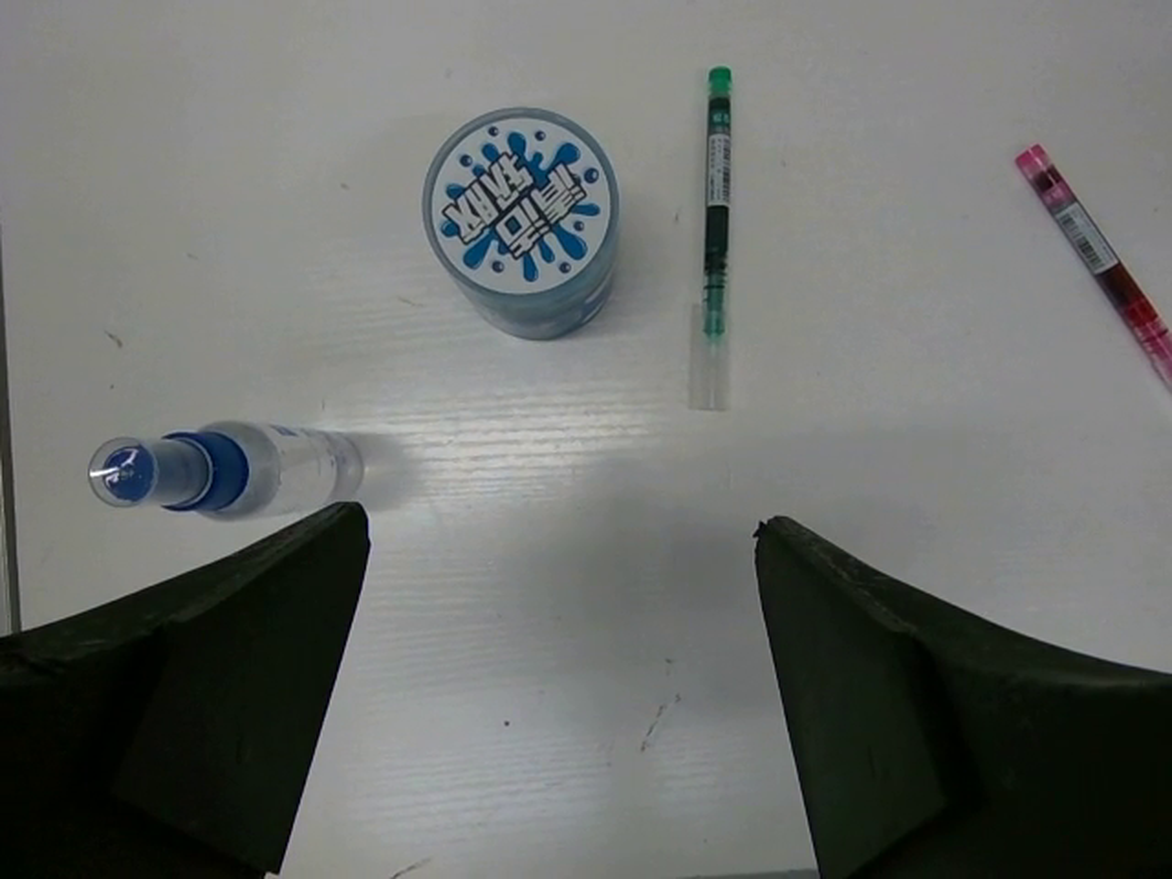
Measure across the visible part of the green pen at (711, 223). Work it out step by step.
Real size ≈ 14.1 cm
Edges: (708, 409), (714, 68)
Size in the image = sqrt((714 - 708)^2 + (409 - 68)^2) = 341 px
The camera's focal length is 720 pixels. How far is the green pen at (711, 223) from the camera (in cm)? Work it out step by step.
Distance from the camera = focal length * real size / size in the image = 720 * 14.1 / 341 = 29.8 cm
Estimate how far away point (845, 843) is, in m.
0.10
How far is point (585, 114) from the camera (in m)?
0.30
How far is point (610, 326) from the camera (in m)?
0.30
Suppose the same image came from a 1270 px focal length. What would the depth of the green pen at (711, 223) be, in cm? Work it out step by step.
Distance from the camera = focal length * real size / size in the image = 1270 * 14.1 / 341 = 52.5 cm
